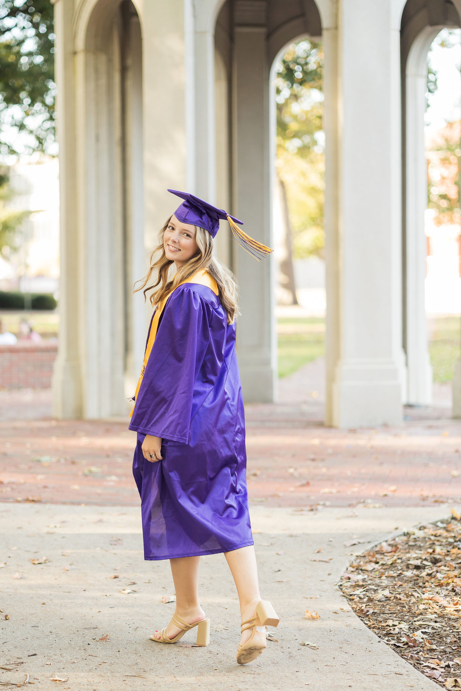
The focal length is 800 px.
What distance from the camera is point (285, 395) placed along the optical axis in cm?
1329

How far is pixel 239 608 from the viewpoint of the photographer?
380cm

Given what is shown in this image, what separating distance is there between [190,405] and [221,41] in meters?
9.92

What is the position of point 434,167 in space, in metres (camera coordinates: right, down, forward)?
(8.00, -6.97, 31.22)

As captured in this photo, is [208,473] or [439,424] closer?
[208,473]

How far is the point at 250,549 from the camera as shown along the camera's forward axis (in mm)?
3195

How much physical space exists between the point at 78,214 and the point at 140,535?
6218 mm

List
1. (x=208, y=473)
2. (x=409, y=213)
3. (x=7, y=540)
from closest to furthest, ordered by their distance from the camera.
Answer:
(x=208, y=473)
(x=7, y=540)
(x=409, y=213)

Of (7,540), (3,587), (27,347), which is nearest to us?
(3,587)

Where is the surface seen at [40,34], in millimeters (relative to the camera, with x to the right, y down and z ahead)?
(-3512, -5760, 14773)

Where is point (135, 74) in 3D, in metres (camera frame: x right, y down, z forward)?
(-1.31, -3.73, 11.00)

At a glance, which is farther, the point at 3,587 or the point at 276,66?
the point at 276,66

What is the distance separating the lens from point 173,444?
3143 millimetres

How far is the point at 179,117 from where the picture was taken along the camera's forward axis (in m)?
9.21

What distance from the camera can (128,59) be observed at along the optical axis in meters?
10.9

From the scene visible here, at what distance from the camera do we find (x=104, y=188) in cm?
1049

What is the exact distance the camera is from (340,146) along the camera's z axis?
9.27 meters

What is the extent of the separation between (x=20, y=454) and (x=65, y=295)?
9.70 feet

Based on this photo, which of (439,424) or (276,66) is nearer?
(439,424)

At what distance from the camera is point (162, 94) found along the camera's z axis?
363 inches

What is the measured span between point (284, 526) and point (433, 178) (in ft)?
96.2

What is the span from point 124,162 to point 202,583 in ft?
25.7

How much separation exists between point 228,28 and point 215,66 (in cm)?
59
